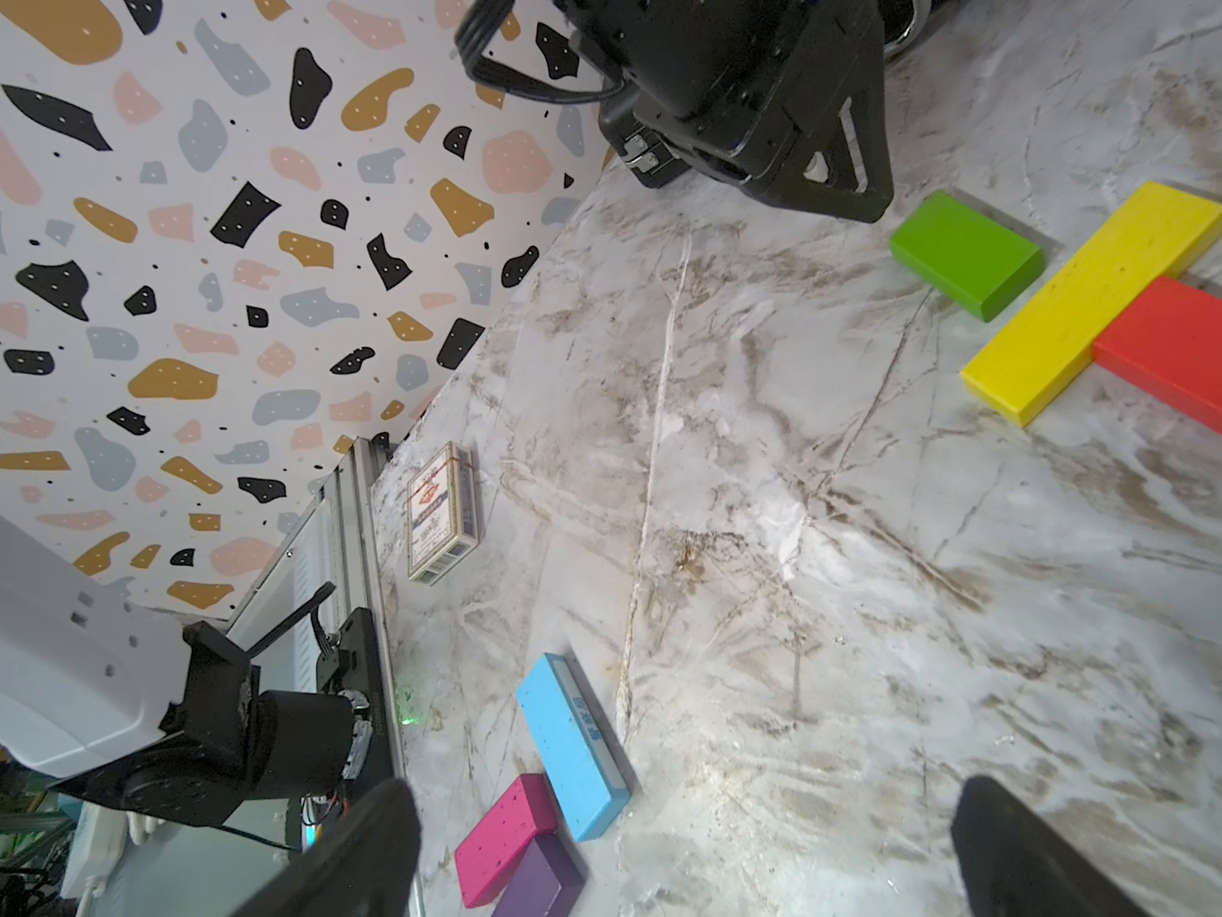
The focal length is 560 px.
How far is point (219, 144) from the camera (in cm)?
42.1
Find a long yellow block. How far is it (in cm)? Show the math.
Location: (1159, 232)
Edge pixels: (1064, 264), (1117, 317)
Size in the image = sqrt((1117 - 1064)^2 + (317 - 264)^2) = 75 px
Physical size ≈ 2.7 cm
Distance from the camera = focal length * physical size / size in the image = 560 * 2.7 / 75 = 20.2 cm
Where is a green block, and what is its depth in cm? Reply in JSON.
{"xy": [978, 262], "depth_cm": 23.1}
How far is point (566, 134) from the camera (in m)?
0.52
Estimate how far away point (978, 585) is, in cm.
20.5
